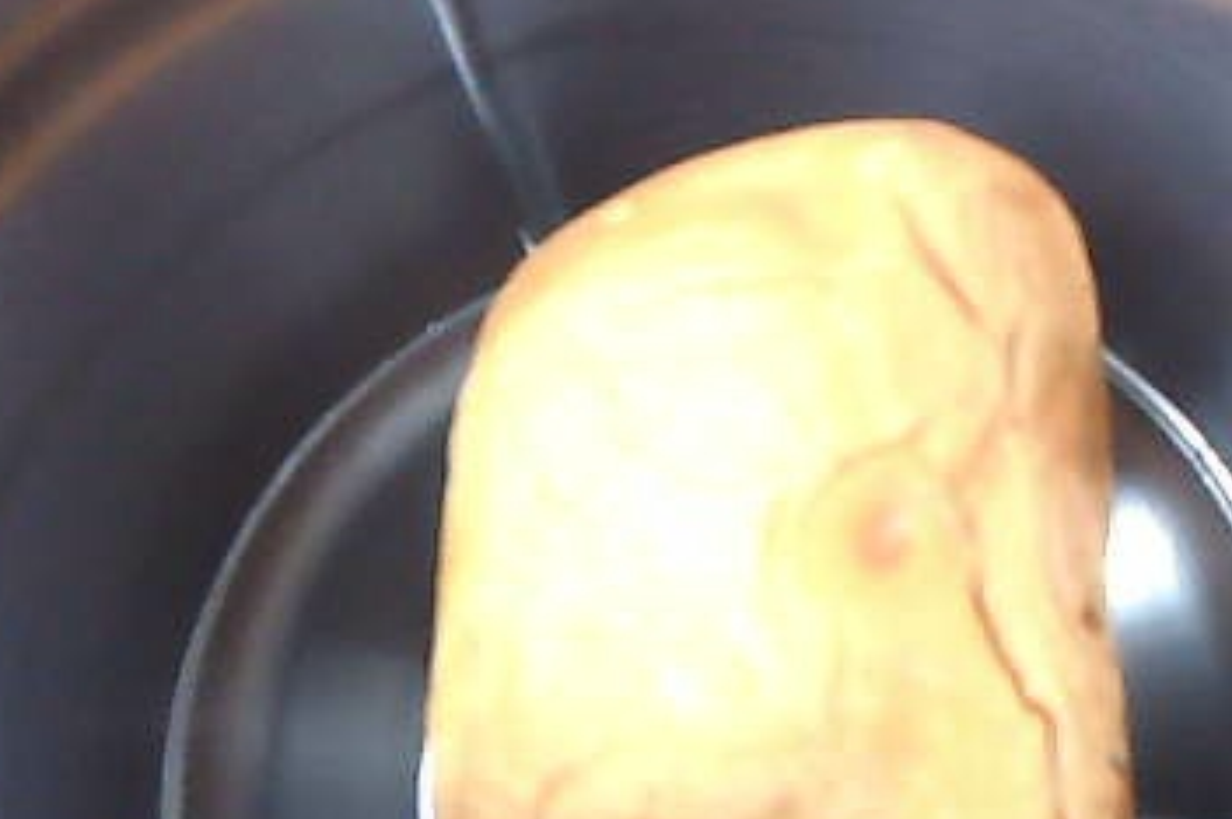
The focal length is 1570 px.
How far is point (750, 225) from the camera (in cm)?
10.0
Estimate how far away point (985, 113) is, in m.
0.133
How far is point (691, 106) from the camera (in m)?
0.134
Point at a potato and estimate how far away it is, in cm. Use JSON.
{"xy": [789, 743], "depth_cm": 8.8}
